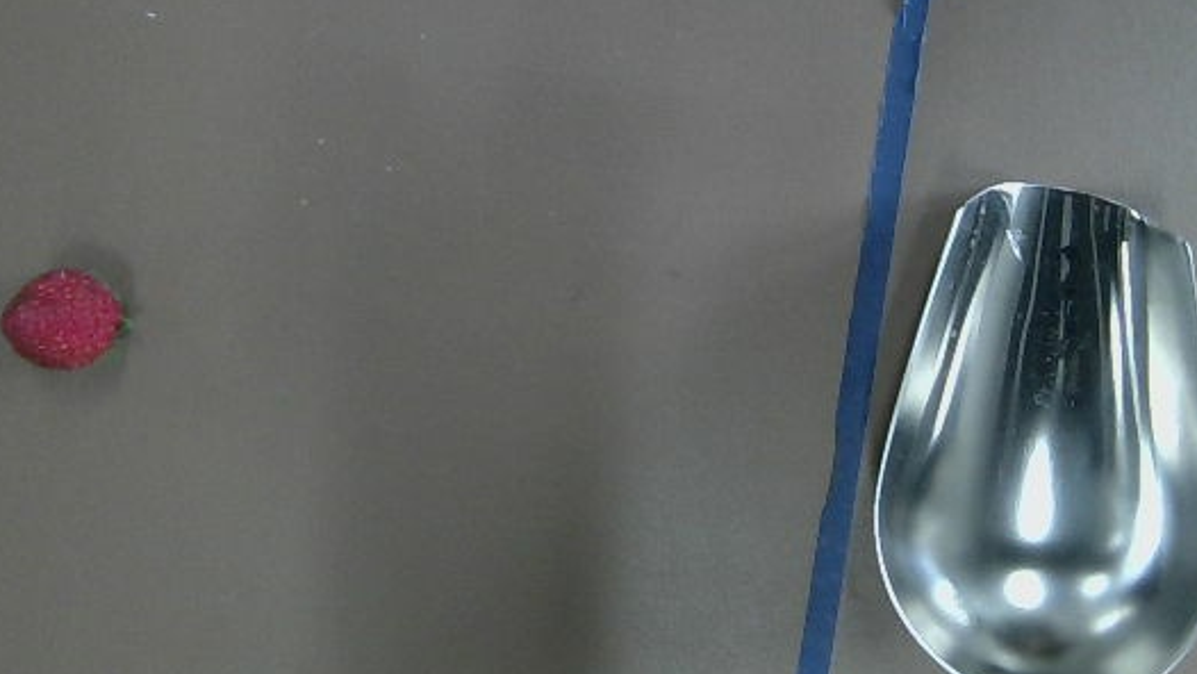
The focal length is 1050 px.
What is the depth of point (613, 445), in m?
0.337
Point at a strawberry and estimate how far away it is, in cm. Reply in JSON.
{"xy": [60, 319], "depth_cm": 31.9}
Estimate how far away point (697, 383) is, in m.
0.336
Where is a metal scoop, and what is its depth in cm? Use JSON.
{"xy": [1066, 458], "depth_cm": 31.2}
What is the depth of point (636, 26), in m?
0.333
